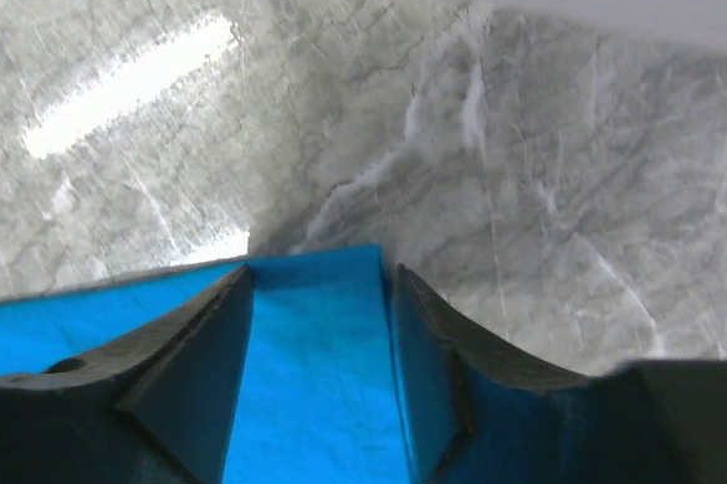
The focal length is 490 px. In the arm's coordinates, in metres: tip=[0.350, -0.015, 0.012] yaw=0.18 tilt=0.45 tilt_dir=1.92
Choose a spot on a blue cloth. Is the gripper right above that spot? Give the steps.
Blue cloth: at (317, 442)
Spot straight below the gripper: (323, 274)
Error right in the picture: about -0.004 m
Error up in the picture: about -0.074 m
Picture right, in the arm's axes = (cos(yaw), sin(yaw)) = (cos(0.18), sin(0.18)) = (0.984, 0.179)
Picture up, in the arm's axes = (-sin(yaw), cos(yaw)) = (-0.179, 0.984)
Move = error right * picture right + error up * picture up = -0.004 * (0.984, 0.179) + (-0.074) * (-0.179, 0.984) = (0.009, -0.074) m
New position = tip + move = (0.350, -0.015) + (0.009, -0.074) = (0.359, -0.089) m
Distance to move = sqrt(0.009^2 + (-0.074)^2) = 0.075 m
Lined up (within 0.02 m)? 0.075 >= 0.02, so no
